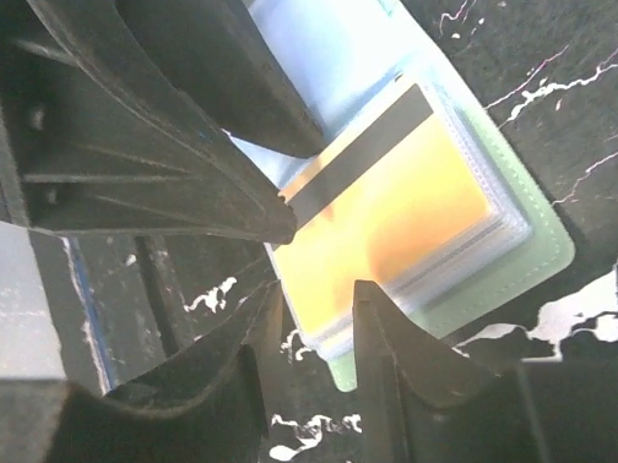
How far apart are the spot at (x=432, y=300) and the spot at (x=576, y=126) in real space, point to point?
approximately 2.7 inches
Looking at this photo, what's the depth of the spot at (x=578, y=163)?
approximately 5.9 inches
How much distance separates the camera from the spot at (x=98, y=172)?
approximately 5.8 inches
Please report the distance between the lens and the spot at (x=432, y=300).
approximately 6.8 inches
